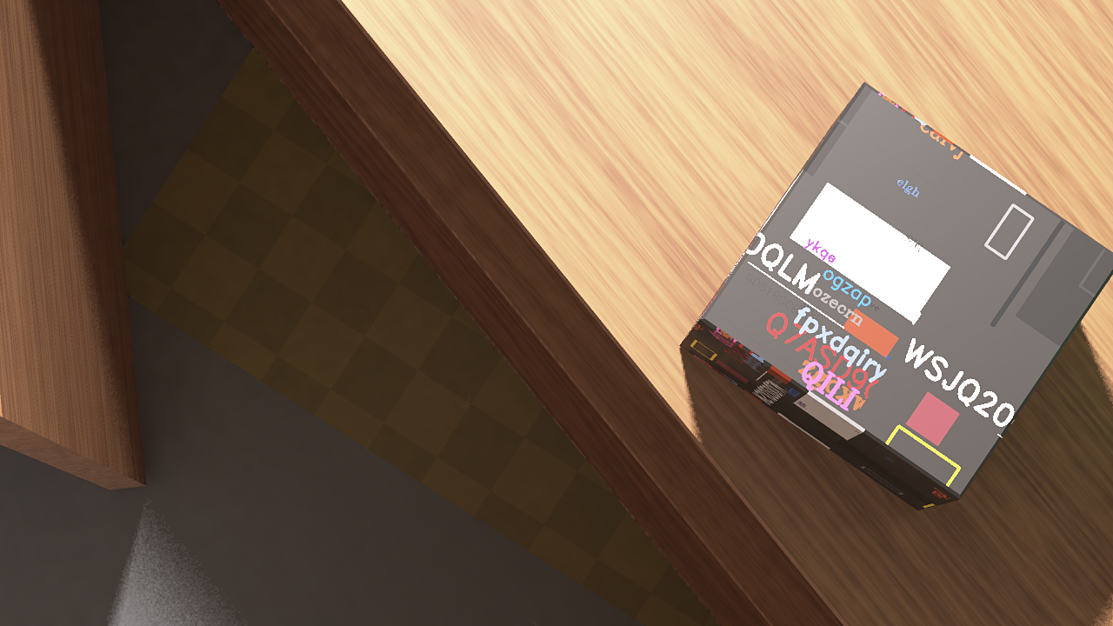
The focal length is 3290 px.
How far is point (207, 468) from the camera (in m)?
1.26
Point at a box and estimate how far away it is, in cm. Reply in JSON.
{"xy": [901, 303], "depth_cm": 78.7}
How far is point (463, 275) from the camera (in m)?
1.26
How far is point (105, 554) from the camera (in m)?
1.25
